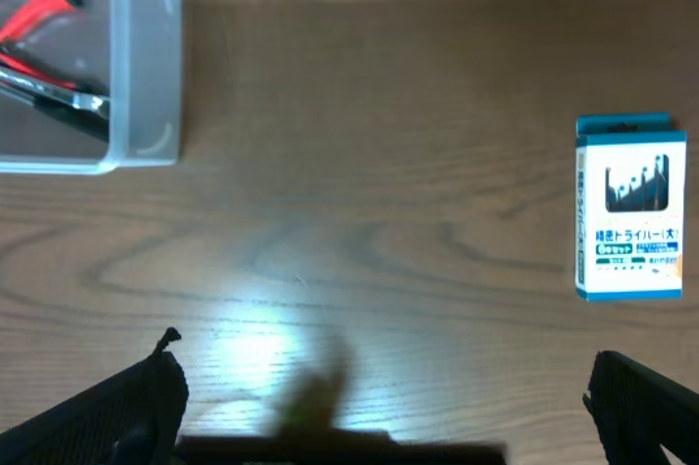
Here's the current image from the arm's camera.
**Question:** To spot the box @ x=629, y=143 near the beginning of an edge-to-edge sweep of the photo, should the sweep begin at the left or right edge?
**Answer:** right

**Question:** If one sentence says the box @ x=629, y=143 is not left of centre and another says the box @ x=629, y=143 is not right of centre, which sentence is wrong, the first or the second?
**Answer:** the second

**Question:** Would a gripper nudging the container @ x=14, y=138 straight to the image's closest side edge push it left or right?
**Answer:** left

**Question:** Swinging the camera right or left: which one points it more at the container @ x=14, y=138?
**Answer:** left

